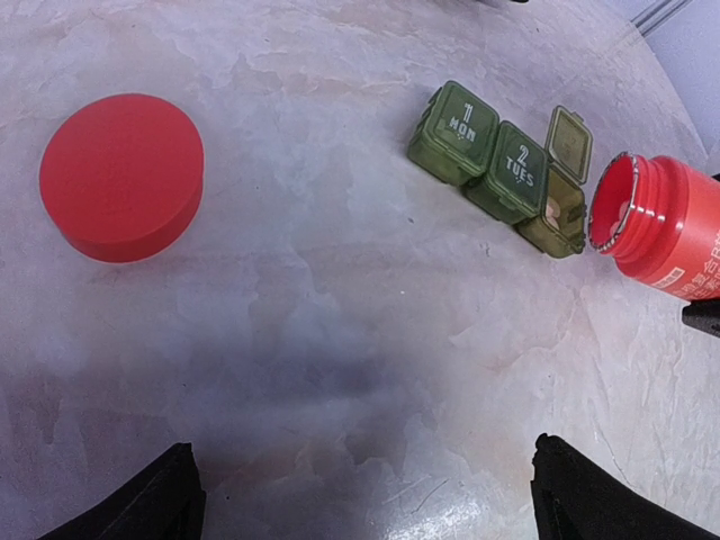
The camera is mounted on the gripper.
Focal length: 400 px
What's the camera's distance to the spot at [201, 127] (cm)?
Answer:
12.8 cm
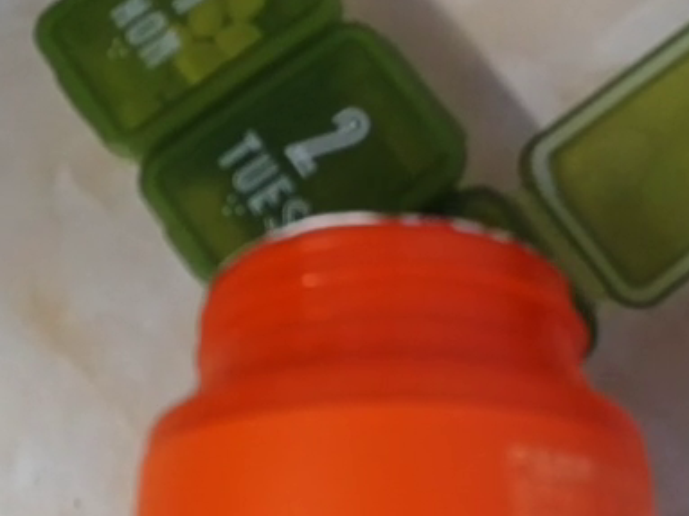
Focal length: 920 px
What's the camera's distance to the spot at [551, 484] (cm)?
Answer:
6.9 cm
